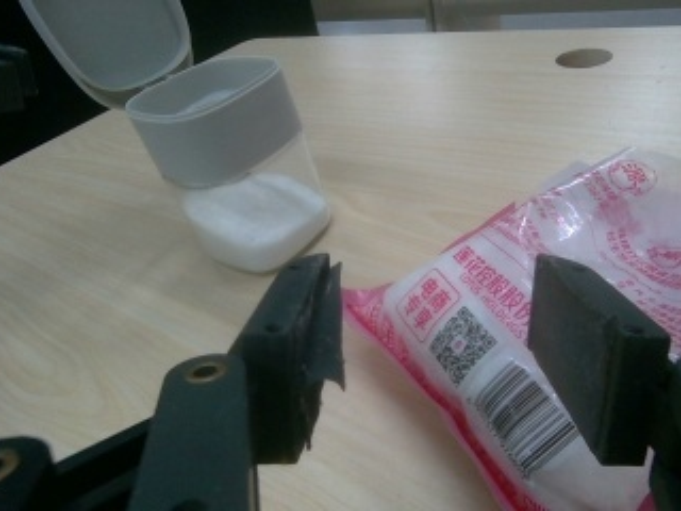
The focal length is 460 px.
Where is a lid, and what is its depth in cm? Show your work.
Pixel: (118, 43)
Endpoints: (54, 54), (190, 54)
Size in pixels = 190 − 54 = 136 px
Actual size ≈ 7.1 cm
Depth = focal length × actual size ÷ size in pixels = 460 × 7.1 ÷ 136 = 24.0 cm
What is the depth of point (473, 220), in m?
0.280
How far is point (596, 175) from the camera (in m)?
0.201
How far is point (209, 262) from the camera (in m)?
0.301
